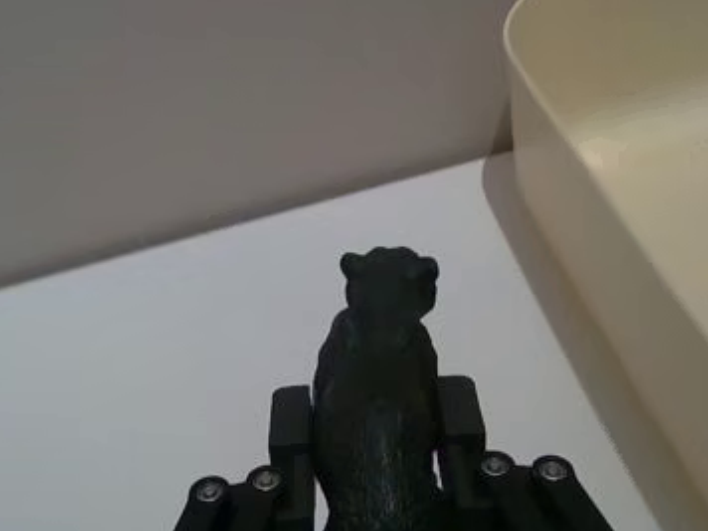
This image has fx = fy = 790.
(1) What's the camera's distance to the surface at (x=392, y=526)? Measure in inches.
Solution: 5.5 inches
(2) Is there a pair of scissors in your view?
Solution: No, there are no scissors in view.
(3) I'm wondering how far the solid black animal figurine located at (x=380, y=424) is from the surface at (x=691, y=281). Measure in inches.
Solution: 7.3 inches
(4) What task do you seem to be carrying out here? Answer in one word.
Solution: Grasping
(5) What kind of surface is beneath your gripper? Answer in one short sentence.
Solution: It is a plain, flat white surface.
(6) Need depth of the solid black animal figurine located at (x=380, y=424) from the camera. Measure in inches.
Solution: 5.9 inches
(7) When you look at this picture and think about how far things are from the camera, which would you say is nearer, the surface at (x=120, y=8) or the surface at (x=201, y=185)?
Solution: the surface at (x=120, y=8)
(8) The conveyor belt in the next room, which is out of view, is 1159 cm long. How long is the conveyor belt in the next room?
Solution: 1159 cm
